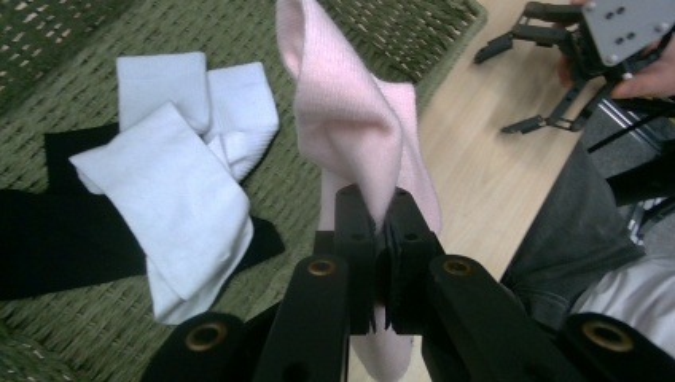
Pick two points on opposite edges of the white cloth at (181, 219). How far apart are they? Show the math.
Actual span: about 13.9 cm
Opposite edges: (131, 127), (219, 290)
Span in pixels = sqrt((219 - 131)^2 + (290 - 127)^2) = 185 px
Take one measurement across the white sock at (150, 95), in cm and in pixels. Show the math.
Actual span: about 7.0 cm
Opposite edges: (118, 97), (207, 92)
Span in pixels = sqrt((207 - 118)^2 + (97 - 92)^2) = 89 px
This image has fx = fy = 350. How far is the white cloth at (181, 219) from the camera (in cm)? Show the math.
Depth = focal length * actual span / span in pixels = 350 * 13.9 / 185 = 26.3 cm
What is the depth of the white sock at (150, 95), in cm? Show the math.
Depth = focal length * actual span / span in pixels = 350 * 7.0 / 89 = 27.5 cm
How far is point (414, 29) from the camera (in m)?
0.29
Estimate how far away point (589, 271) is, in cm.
45.6
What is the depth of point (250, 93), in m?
0.30
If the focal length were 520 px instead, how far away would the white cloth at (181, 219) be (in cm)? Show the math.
Depth = focal length * actual span / span in pixels = 520 * 13.9 / 185 = 39.1 cm
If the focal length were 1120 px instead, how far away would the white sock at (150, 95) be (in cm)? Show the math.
Depth = focal length * actual span / span in pixels = 1120 * 7.0 / 89 = 88.1 cm
